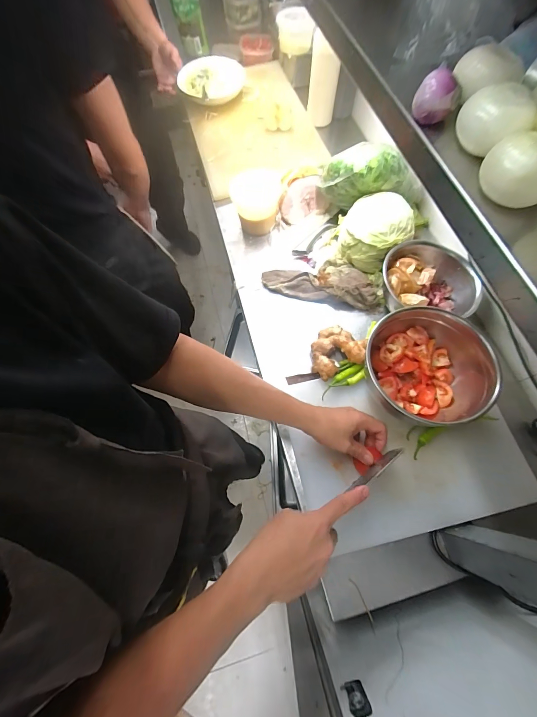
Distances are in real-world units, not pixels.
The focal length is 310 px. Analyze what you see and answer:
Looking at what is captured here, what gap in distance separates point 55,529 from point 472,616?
637 millimetres

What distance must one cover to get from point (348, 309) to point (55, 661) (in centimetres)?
68.5

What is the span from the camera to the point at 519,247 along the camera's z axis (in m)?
0.303

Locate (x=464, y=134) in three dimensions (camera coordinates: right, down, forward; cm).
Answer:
(19.7, -22.5, 30.9)

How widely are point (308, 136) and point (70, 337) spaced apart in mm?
1026

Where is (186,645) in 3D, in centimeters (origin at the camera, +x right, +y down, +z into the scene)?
(-8.0, 28.1, 30.2)

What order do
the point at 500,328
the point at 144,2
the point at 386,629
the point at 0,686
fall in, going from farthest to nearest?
the point at 144,2, the point at 500,328, the point at 386,629, the point at 0,686

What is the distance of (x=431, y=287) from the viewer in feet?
2.128

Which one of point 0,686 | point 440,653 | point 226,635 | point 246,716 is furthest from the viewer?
point 246,716

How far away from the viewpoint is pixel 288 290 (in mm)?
725

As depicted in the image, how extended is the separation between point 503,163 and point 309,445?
46.1cm

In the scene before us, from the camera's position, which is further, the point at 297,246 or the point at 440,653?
the point at 297,246

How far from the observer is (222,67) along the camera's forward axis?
1013 millimetres

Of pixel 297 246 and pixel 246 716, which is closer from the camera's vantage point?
pixel 297 246

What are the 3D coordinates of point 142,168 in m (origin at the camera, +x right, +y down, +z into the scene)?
(-0.275, -0.414, 0.671)

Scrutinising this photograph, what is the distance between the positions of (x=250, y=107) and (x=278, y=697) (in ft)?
6.793

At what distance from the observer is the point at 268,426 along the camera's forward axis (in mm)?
1523

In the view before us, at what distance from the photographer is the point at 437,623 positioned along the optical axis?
510 mm

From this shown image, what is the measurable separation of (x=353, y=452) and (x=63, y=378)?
44.0 cm

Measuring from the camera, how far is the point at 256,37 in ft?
3.733

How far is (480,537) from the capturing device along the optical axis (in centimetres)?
44.2

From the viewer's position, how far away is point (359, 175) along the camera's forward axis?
62.9 centimetres

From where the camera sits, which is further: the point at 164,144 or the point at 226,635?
the point at 164,144
